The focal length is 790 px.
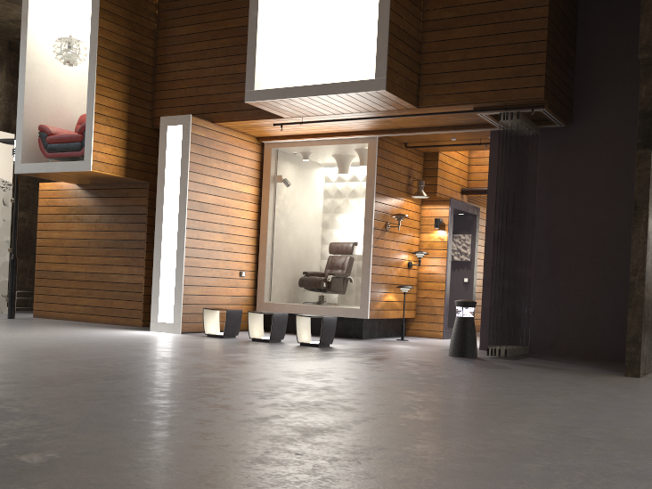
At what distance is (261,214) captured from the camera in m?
12.7

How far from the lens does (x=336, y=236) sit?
1385cm

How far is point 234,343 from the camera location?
32.3 feet

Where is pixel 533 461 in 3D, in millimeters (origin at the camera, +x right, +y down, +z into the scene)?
(969, 1011, 3598)

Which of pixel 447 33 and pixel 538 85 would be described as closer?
pixel 538 85

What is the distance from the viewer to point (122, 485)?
2863mm

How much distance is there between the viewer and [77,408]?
4.50m

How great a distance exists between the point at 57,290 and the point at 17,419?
943cm

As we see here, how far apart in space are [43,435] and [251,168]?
356 inches

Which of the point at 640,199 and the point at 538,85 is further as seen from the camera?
the point at 538,85

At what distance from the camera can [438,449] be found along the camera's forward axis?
3791 mm

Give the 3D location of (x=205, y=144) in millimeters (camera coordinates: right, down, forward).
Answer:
(-1736, -1430, 11525)

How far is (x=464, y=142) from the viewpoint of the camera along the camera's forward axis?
12.0 m

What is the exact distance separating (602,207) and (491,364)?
9.66ft

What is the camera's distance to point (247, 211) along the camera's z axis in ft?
40.7

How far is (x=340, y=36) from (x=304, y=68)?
862 mm

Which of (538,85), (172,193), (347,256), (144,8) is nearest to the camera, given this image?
(538,85)

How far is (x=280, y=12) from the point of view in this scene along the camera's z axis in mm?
10642

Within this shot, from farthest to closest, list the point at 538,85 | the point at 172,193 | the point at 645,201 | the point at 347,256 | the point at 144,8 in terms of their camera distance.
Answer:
the point at 347,256
the point at 144,8
the point at 172,193
the point at 538,85
the point at 645,201

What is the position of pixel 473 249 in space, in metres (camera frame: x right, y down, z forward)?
(2.62, 0.10, 13.97)

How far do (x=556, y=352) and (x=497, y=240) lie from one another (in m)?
1.89

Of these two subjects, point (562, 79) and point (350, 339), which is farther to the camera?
point (350, 339)

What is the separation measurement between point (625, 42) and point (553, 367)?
4.42m
